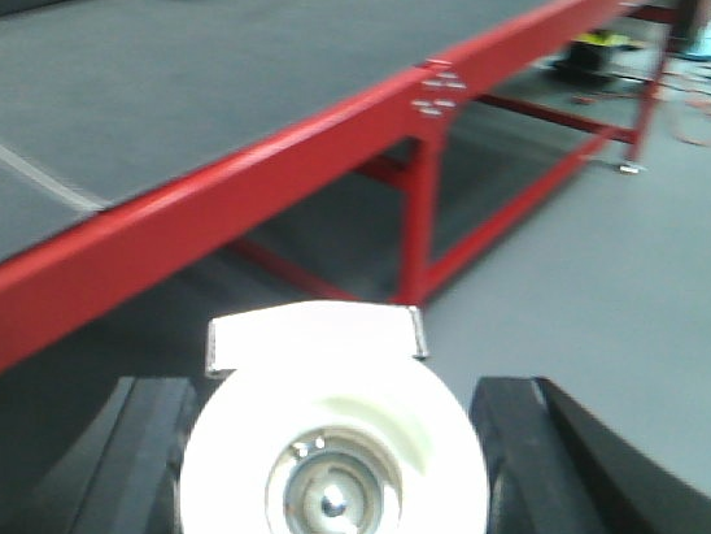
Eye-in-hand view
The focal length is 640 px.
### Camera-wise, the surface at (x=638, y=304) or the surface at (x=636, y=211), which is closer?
the surface at (x=638, y=304)

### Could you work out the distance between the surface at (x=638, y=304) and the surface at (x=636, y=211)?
54.3 cm

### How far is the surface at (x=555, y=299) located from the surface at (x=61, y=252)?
165.5 cm

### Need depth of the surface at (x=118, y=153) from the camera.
75.6 cm

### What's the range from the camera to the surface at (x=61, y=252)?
62.4 cm

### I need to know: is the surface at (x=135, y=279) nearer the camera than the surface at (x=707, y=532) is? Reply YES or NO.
NO

